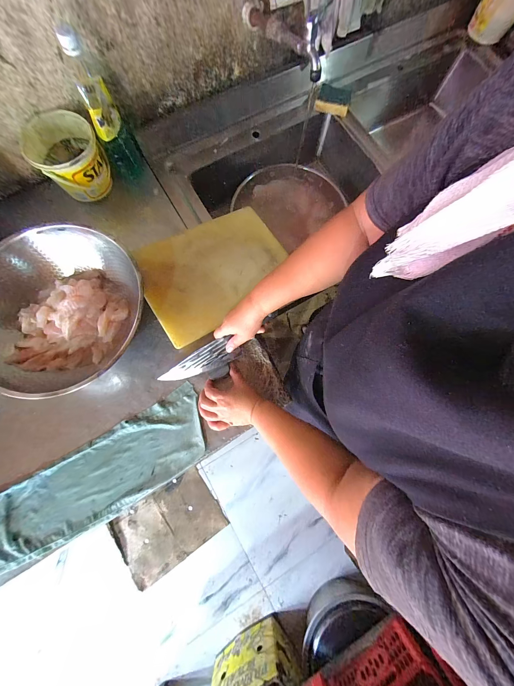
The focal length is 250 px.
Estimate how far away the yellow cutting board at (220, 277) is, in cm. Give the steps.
Edge pixels: (148, 304), (272, 233)
Physical size ≈ 34.2 cm
Size in the image = √((272 - 148)² + (304 - 233)²) = 143 px
Distance = focal length · physical size / size in the image = 250 · 34.2 / 143 = 59.8 cm
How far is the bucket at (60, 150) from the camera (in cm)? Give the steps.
Edge pixels: (25, 123), (111, 190)
Physical size ≈ 26.0 cm
Size in the image = √((111 - 25)² + (190 - 123)²) = 109 px
Distance = focal length · physical size / size in the image = 250 · 26.0 / 109 = 59.6 cm
